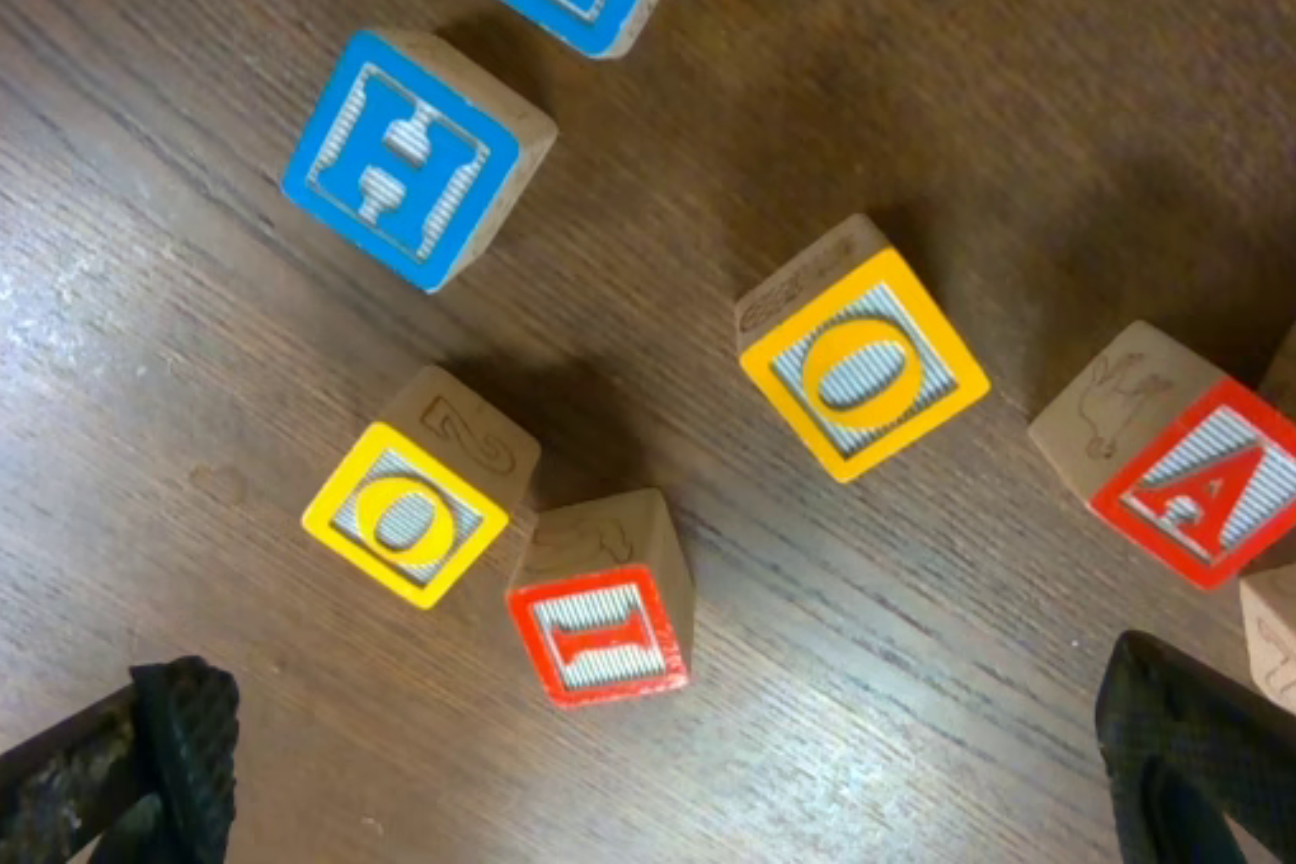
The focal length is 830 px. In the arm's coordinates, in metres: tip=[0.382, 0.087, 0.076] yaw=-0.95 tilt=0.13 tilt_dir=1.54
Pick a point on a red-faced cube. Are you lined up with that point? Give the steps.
Red-faced cube: pixel (603, 595)
Spot straight below the gripper: (679, 422)
Offset right in the image ≈ -0.012 m
Offset up in the image ≈ -0.023 m
Image right, in the arm's axes = (cos(yaw), sin(yaw)) = (cos(-0.95), sin(-0.95)) = (0.582, -0.813)
Image up, in the arm's axes = (-sin(yaw), cos(yaw)) = (0.813, 0.582)
Move = offset right * image right + offset up * image up = -0.012 * (0.582, -0.813) + (-0.023) * (0.813, 0.582) = (-0.026, -0.004) m
Goal = tip + move = (0.382, 0.087) + (-0.026, -0.004) = (0.356, 0.083) m
Distance to move = sqrt((-0.026)^2 + (-0.004)^2) = 0.026 m
Lined up (within 0.02 m)? 0.026 >= 0.02, so no
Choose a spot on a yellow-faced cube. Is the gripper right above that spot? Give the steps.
Yellow-faced cube: pixel (857, 359)
Spot straight below the gripper: (679, 422)
Offset right in the image ≈ 0.029 m
Offset up in the image ≈ 0.026 m
Image right, in the arm's axes = (cos(yaw), sin(yaw)) = (cos(-0.95), sin(-0.95)) = (0.582, -0.813)
Image up, in the arm's axes = (-sin(yaw), cos(yaw)) = (0.813, 0.582)
Move = offset right * image right + offset up * image up = 0.029 * (0.582, -0.813) + 0.026 * (0.813, 0.582) = (0.038, -0.008) m
Goal = tip + move = (0.382, 0.087) + (0.038, -0.008) = (0.420, 0.079) m
Distance to move = sqrt(0.038^2 + (-0.008)^2) = 0.039 m
Lined up (within 0.02 m)? 0.039 >= 0.02, so no
